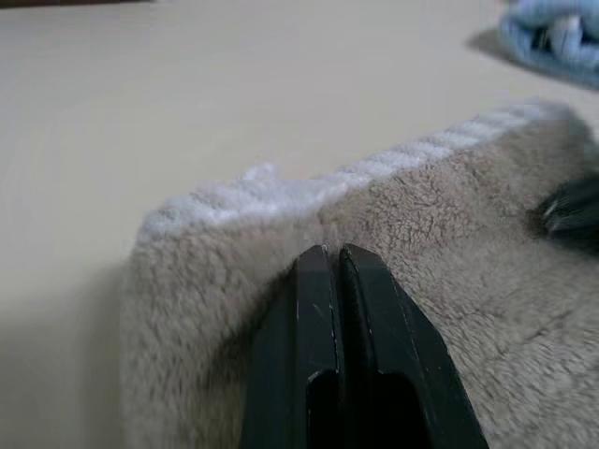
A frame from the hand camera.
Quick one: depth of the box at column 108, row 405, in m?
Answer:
I can't see the box here.
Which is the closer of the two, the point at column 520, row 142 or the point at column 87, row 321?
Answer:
That's the point at column 87, row 321.
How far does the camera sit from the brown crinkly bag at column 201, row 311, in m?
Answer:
This photo doesn't show any brown crinkly bag.
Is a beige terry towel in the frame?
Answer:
yes
